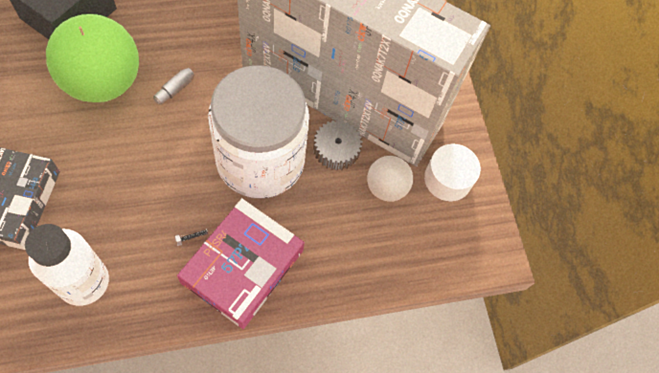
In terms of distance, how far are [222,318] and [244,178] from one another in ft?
0.418

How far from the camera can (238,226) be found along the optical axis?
59.6 cm

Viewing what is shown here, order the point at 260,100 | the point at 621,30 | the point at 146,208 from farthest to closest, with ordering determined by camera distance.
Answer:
1. the point at 621,30
2. the point at 146,208
3. the point at 260,100

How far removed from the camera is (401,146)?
0.649 meters

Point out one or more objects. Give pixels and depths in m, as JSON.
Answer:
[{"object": "plug", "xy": [173, 85], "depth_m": 0.665}, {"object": "ball", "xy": [390, 178], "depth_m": 0.612}, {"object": "bottle", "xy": [66, 264], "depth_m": 0.510}, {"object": "gear", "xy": [337, 145], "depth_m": 0.648}]

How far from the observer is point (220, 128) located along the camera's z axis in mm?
545

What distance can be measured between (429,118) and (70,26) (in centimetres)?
34.1

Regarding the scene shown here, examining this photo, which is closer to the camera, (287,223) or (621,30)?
(287,223)

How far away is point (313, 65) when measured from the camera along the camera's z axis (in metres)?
0.617

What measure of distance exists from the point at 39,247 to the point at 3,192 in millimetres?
127

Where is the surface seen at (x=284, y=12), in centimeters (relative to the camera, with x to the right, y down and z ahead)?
(-4.0, -15.2, 57.4)

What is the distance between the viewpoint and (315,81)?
0.638 metres

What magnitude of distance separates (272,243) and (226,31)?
0.259 meters

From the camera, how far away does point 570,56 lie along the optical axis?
958 millimetres

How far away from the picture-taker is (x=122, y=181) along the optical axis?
0.635 metres

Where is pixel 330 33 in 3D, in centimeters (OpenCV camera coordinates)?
(0.1, -13.1, 56.1)

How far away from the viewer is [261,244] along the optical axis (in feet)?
1.937

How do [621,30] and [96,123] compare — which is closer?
[96,123]
